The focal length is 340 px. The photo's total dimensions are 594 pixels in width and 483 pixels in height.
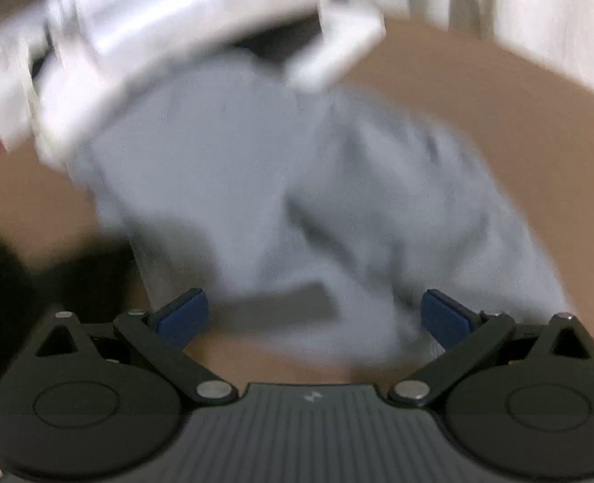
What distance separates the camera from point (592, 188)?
264mm

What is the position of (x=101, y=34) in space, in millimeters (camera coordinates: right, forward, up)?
(-164, 205, 168)

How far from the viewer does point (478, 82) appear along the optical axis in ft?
1.220

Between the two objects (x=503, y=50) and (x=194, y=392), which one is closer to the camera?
(x=194, y=392)

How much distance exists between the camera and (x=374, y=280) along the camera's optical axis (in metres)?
0.220

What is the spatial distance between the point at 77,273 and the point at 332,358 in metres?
0.220

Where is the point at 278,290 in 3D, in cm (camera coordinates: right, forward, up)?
(-1.3, 22.8, -3.3)

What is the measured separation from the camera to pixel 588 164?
0.928 feet

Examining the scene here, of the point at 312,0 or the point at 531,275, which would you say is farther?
the point at 312,0

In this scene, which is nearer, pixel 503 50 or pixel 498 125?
pixel 498 125

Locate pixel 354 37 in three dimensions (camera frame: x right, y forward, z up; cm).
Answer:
(7.8, 40.5, 28.5)

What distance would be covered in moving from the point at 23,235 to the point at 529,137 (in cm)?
59.7

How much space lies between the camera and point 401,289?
0.695ft

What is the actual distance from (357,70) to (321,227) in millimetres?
270

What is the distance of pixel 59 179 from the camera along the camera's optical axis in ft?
1.105

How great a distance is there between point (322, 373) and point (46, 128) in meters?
0.292

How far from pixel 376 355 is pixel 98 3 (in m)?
0.346

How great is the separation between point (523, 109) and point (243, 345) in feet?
1.393

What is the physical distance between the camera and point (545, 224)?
24.5cm

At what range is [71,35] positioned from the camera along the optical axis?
215 mm

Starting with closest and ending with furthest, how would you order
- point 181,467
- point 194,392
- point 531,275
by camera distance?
point 181,467 < point 194,392 < point 531,275

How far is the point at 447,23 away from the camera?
0.640 metres

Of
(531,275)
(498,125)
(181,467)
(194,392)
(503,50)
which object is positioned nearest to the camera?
(181,467)
